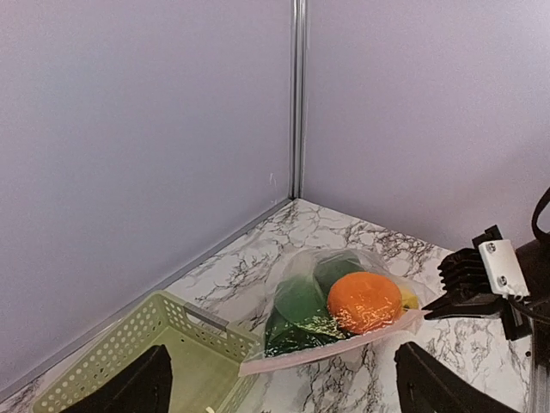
Input: I want the one farther from the camera, the point at (166,389) or the point at (211,268).
Output: The point at (211,268)
Input: I need to know which of the point at (509,369) and the point at (302,208) is farther from the camera.
Output: The point at (302,208)
Input: How far away does the point at (529,268) sit from the point where this was shot?
Output: Around 6.8 inches
Input: Can you estimate how far the point at (449,54) is from the point at (211,268)?
Output: Around 28.1 inches
Input: How far does the camera sit from the point at (438,73)?
Output: Around 21.4 inches
Input: Distance of the point at (449,54) from the lens?
Output: Around 20.0 inches
